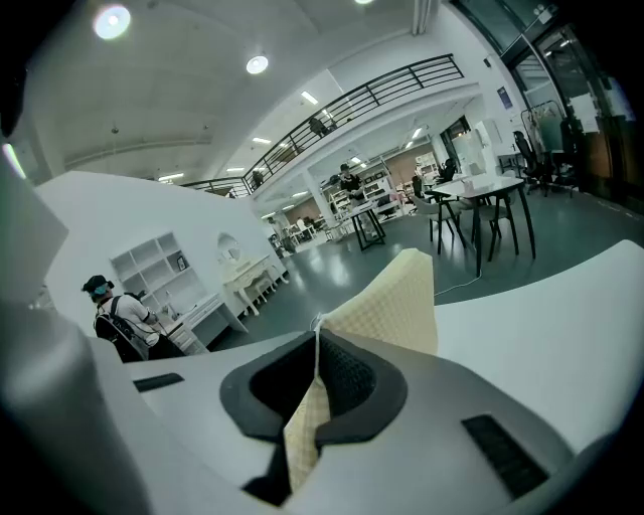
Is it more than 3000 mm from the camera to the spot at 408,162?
Yep.

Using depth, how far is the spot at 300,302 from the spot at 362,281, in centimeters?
Approximately 99.8 cm.

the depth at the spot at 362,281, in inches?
Approximately 79.3 in.

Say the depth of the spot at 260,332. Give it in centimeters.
Approximately 195.8 cm.

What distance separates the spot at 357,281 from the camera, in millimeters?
Approximately 2071 mm.

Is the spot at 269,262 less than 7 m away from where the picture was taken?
Yep.

